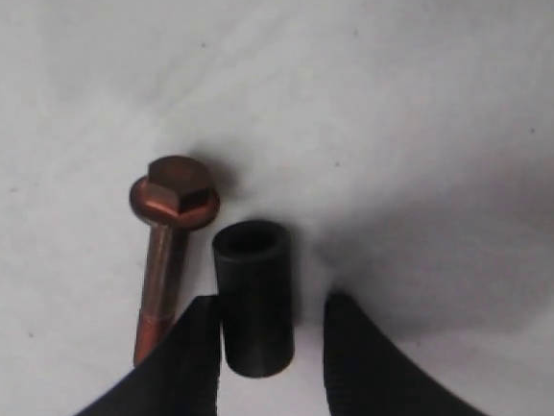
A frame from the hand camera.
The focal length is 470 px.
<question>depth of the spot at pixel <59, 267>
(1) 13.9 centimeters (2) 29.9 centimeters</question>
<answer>1</answer>
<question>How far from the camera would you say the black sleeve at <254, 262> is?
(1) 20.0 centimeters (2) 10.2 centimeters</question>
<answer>2</answer>
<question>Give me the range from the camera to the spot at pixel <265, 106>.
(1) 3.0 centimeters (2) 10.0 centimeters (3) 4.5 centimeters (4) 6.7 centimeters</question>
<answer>2</answer>
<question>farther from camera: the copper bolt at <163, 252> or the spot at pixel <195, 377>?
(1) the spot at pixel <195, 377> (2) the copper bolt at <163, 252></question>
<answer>2</answer>
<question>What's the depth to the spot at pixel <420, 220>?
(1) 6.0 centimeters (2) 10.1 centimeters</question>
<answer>2</answer>
